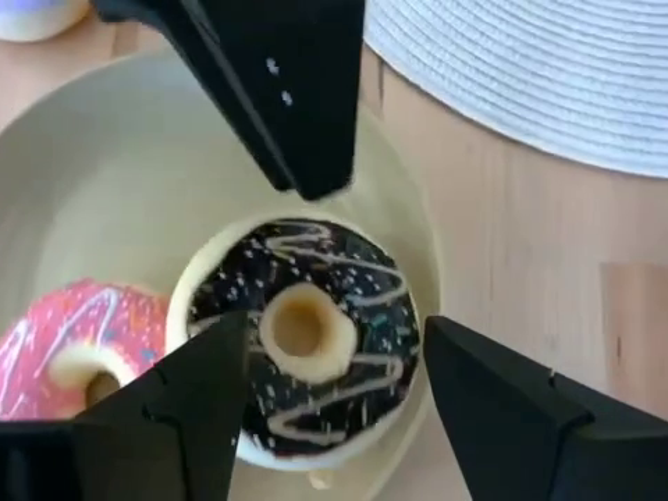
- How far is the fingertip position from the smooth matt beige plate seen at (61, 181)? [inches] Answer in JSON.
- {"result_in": 6.0}
